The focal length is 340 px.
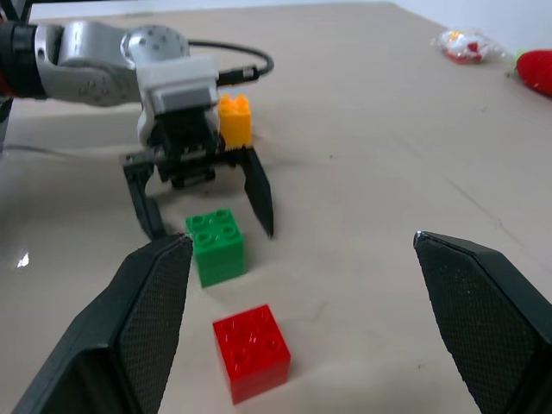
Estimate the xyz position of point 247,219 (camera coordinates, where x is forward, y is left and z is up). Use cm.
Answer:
(26.9, 1.7, -1.1)

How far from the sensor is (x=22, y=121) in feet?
1.23

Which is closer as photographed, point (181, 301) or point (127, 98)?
point (181, 301)

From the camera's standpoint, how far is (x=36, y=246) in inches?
9.65

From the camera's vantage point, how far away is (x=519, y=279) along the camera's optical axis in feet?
0.22

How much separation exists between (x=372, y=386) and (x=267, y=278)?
0.294ft

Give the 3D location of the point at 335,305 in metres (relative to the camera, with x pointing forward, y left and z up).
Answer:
(0.215, -0.042, -0.064)

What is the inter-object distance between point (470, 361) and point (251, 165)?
0.21m

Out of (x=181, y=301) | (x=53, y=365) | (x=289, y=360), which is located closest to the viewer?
(x=53, y=365)

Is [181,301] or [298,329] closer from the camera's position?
[181,301]

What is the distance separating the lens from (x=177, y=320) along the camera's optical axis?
8.5 centimetres

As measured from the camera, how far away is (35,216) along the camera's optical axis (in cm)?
26.6

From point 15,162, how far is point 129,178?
15.4 centimetres

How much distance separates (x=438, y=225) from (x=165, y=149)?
0.22 m

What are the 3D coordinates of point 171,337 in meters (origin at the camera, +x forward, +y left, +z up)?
(0.080, 0.023, -0.031)

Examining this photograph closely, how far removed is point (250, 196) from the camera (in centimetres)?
27.1

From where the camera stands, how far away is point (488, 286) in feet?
0.22

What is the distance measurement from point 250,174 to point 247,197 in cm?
2.6

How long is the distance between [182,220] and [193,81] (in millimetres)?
110

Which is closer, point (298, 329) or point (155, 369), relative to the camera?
point (155, 369)

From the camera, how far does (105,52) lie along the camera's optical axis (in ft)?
0.85

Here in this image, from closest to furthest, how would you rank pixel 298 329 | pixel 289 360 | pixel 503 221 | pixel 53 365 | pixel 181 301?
1. pixel 53 365
2. pixel 181 301
3. pixel 289 360
4. pixel 298 329
5. pixel 503 221

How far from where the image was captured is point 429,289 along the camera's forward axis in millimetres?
94
